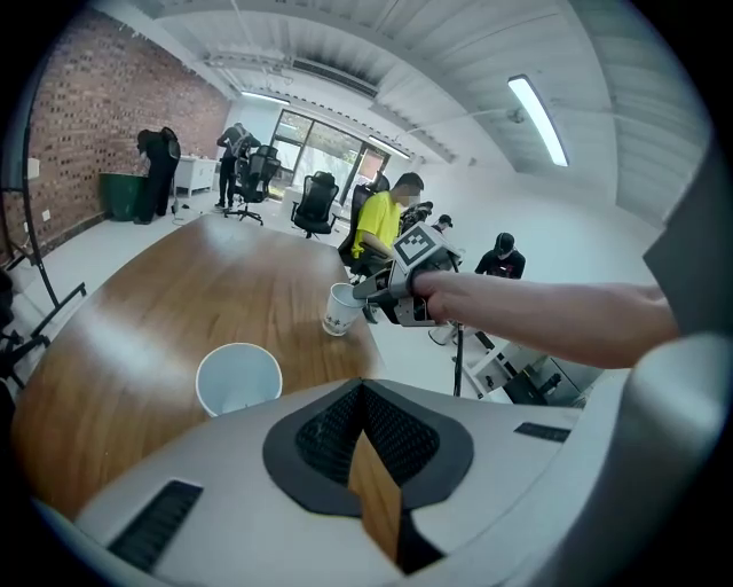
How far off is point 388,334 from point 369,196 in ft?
4.182

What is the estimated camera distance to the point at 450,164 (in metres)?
3.560

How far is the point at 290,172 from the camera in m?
4.145

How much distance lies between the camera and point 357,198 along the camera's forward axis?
1.269m

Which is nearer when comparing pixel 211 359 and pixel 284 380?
pixel 211 359

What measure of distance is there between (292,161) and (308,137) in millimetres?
811

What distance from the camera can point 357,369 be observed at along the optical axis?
301 millimetres

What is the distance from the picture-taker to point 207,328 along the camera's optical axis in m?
0.224

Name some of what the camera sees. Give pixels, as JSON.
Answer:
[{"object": "cup", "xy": [238, 378]}]

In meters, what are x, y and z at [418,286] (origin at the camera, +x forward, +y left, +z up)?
(0.241, -0.080, 0.005)

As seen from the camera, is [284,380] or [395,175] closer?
[284,380]

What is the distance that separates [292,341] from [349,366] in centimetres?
11.3

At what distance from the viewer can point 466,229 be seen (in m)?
3.028

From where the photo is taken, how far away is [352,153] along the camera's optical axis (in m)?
4.214

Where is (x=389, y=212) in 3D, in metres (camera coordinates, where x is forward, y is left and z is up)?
(1.300, -0.214, 0.609)

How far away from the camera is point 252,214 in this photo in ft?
8.003

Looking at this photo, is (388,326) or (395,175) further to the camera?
(395,175)

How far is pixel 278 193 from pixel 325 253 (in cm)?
486.6
